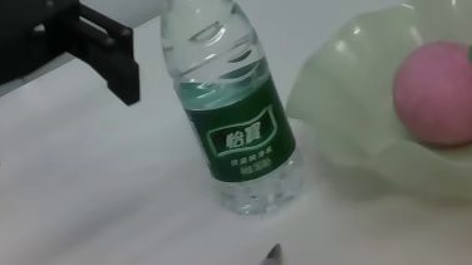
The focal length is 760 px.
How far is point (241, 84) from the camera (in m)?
0.443
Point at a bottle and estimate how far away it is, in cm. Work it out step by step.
Location: (217, 68)
Edge pixels: (177, 91), (265, 58)
Apparent span = sqrt((265 - 177)**2 + (91 - 58)**2) = 94 px
Real span ~ 5.6 cm
Distance from the camera = focal length * real span / apparent span = 760 * 5.6 / 94 = 45.3 cm
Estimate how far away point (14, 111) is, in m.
0.802
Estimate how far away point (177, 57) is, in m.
0.445
